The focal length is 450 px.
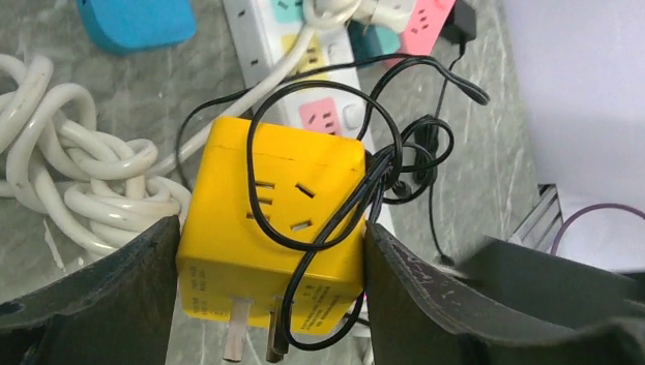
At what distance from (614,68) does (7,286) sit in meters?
0.69

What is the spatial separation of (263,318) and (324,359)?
7.18 inches

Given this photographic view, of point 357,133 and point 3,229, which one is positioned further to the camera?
point 357,133

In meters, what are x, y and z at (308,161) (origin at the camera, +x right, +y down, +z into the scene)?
(-0.005, -0.007, 0.156)

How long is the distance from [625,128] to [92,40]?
653 mm

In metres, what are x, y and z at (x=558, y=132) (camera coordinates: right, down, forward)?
(0.340, -0.072, 0.665)

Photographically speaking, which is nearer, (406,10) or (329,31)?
(329,31)

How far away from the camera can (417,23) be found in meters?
0.37

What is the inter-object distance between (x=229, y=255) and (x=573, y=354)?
10.0 centimetres

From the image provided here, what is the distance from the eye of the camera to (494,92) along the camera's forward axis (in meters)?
0.56

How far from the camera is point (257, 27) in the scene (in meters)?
0.25

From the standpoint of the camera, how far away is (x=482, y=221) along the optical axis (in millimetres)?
515

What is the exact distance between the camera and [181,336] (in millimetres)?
238

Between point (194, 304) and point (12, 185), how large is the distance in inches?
3.69

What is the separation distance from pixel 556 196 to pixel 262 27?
60.5 centimetres

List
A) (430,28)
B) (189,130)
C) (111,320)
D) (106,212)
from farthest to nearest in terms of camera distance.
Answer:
1. (430,28)
2. (189,130)
3. (106,212)
4. (111,320)

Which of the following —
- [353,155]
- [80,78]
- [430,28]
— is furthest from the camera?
[430,28]

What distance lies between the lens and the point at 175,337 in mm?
235

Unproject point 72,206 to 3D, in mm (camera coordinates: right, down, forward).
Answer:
(-106, 10, 183)

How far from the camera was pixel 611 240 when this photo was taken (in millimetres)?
677

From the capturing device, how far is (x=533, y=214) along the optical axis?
0.63 m

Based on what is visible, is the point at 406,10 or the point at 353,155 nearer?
the point at 353,155

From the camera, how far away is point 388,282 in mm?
112
